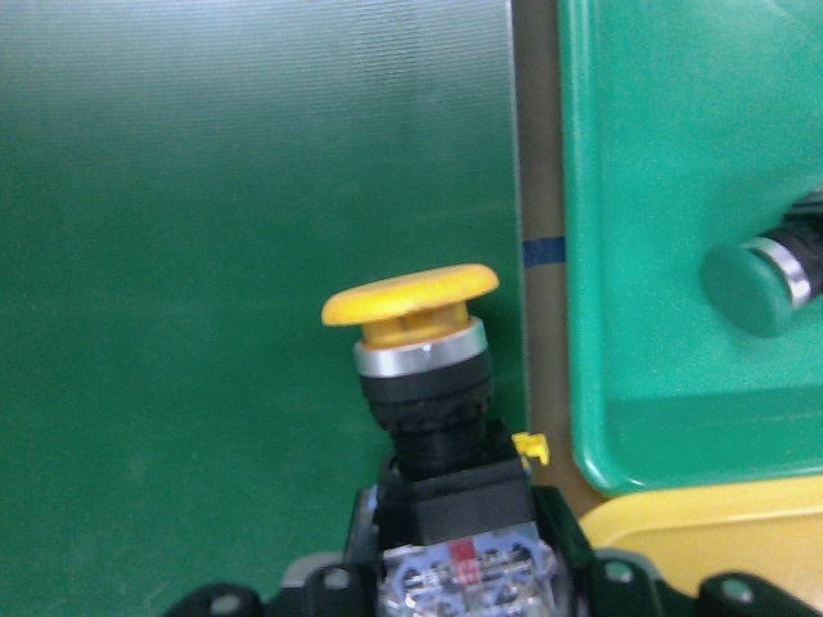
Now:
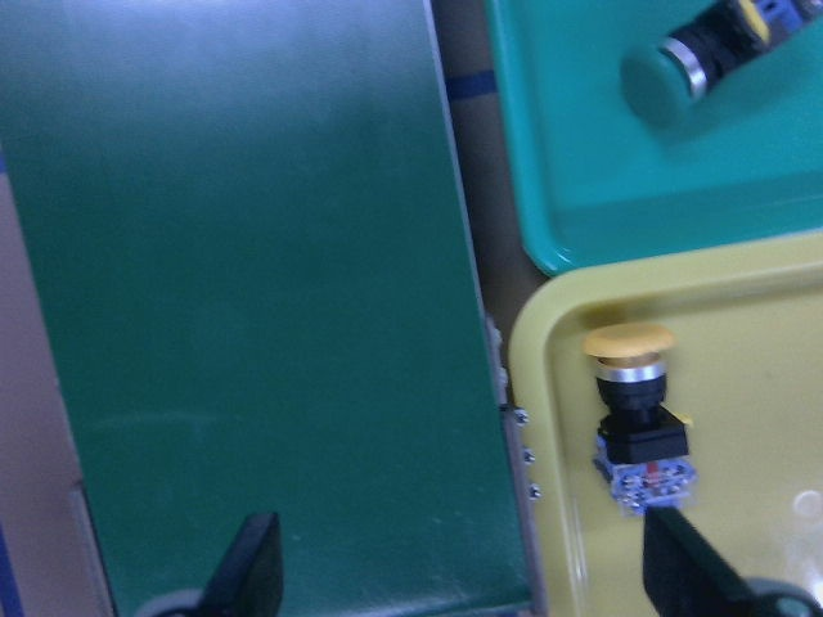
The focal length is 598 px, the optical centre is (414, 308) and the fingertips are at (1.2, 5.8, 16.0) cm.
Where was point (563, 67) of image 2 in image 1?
[637, 243]
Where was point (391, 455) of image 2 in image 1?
out of view
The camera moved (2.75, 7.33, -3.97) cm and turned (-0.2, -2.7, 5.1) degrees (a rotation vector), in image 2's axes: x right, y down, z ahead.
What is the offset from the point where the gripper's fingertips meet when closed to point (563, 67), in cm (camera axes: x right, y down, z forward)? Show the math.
Match in image 1: (637, 243)
Lens distortion: small
Without the rotation = (637, 243) rotated by (0.2, 2.7, -5.1) degrees = (663, 218)
Shift in y = 218 - 67 = 151 px
Pixels from centre = 218 - 308 = -90 px
Depth = (focal length * move down - pixels from centre * move ahead) / shift = (598 * 7.33 - (-90) * (-3.97)) / 151 = (4383.34 - 357.3) / 151 = 4026.04 / 151 = 26.7 cm
Right of the camera = (x - centre x) * depth / focal length = (563 - 414) * 26.7 / 598 = 6.7 cm
Down from the camera = (y - centre y) * depth / focal length = (67 - 308) * 26.7 / 598 = -10.8 cm
From the fingertips = (right, down, depth) - fingertips = (6.7, -10.8, 26.7) - (1.2, 5.8, 16.0) = (5.5, -16.6, 10.7) cm
Would closing now pinch that exact spot? no
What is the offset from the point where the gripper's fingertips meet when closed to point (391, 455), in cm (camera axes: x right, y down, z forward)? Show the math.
Match in image 1: out of view, so can't triangulate
Depth by eye: about 21.3 cm
Right of the camera = (x - centre x) * depth / focal length = (391 - 414) * 21.3 / 598 = -0.8 cm
Down from the camera = (y - centre y) * depth / focal length = (455 - 308) * 21.3 / 598 = 5.2 cm
From the fingertips = (right, down, depth) - fingertips = (-0.8, 5.2, 21.3) - (1.2, 5.8, 16.0) = (-2.0, -0.6, 5.3) cm
Would closing now pinch that exact spot? no
